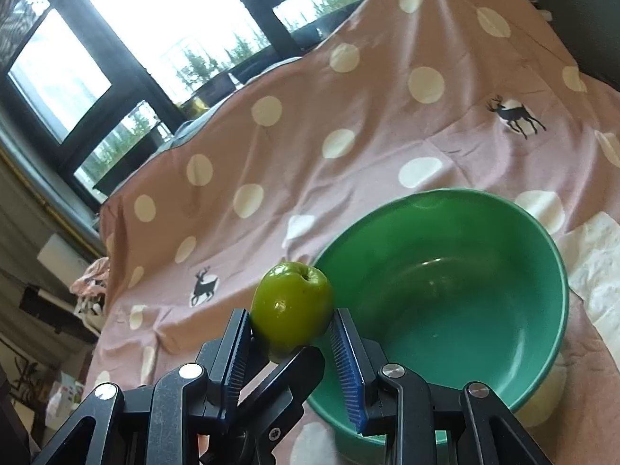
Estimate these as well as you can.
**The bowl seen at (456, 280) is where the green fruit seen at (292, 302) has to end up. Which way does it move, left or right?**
right

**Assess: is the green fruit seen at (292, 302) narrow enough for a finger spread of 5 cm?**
yep

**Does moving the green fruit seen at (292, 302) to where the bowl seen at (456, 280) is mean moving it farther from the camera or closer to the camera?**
farther

